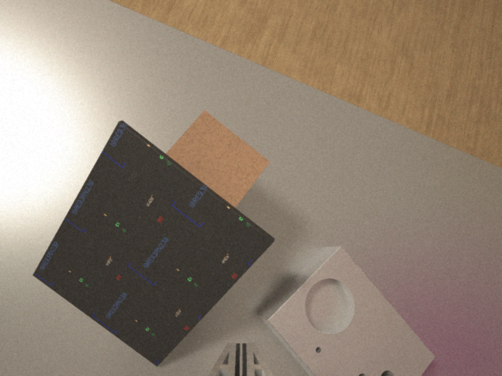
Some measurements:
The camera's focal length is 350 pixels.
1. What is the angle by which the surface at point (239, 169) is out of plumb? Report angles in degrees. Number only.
90
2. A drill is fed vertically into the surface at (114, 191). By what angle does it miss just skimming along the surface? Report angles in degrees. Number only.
51
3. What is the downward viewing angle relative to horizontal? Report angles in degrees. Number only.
73
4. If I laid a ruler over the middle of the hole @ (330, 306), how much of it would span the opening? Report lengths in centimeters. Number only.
4.3
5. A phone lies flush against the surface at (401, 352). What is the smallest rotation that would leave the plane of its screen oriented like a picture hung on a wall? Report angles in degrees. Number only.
90
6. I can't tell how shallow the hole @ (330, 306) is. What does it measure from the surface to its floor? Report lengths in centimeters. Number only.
1.2
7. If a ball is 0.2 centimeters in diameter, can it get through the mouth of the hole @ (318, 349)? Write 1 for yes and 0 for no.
1
